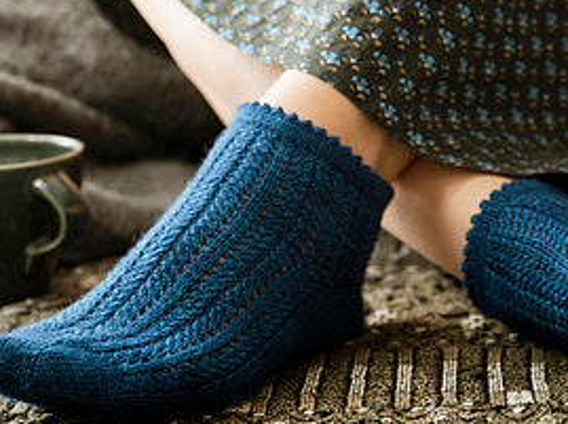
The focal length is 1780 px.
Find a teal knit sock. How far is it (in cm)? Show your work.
Pixel: (212, 285)
Opposite edges: (34, 403), (372, 171)
Apparent size = √((372 - 34)² + (403 - 171)²) = 410 px
Physical size ≈ 20.7 cm
Distance = focal length × physical size / apparent size = 1780 × 20.7 / 410 = 89.9 cm
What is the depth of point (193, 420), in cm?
87.5
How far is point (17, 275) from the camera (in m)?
1.046
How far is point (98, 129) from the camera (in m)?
1.301
